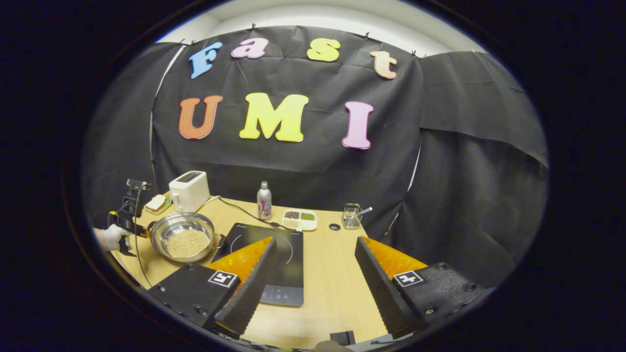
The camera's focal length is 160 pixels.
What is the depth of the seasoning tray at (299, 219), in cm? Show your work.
Physical span ≈ 16.4 cm
Edge pixels: (282, 218), (317, 221)
Apparent span = √((317 - 282)² + (221 - 218)²) = 35 px
Distance from the camera = focal length × physical span / apparent span = 160 × 16.4 / 35 = 75.0 cm
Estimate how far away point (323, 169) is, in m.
0.873
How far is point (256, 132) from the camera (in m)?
0.786
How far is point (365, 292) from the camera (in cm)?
33.5
